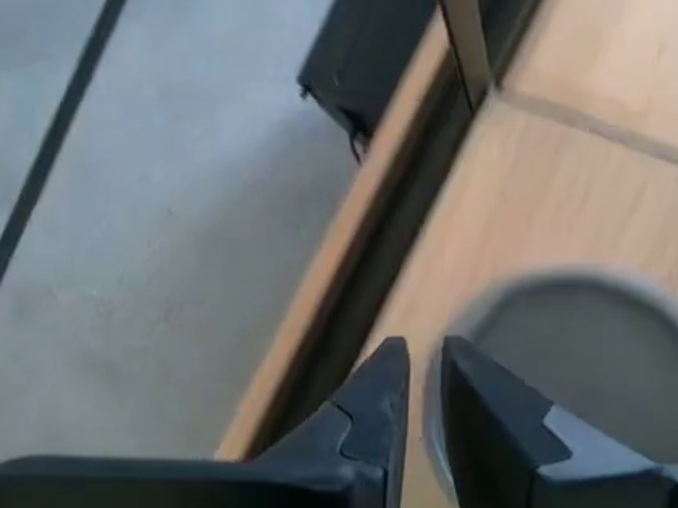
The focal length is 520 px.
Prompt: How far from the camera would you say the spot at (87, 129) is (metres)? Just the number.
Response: 1.43

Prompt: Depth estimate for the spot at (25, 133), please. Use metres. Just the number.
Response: 1.52

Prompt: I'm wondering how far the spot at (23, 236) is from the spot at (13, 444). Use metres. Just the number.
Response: 0.55

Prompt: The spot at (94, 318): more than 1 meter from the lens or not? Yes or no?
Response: Yes

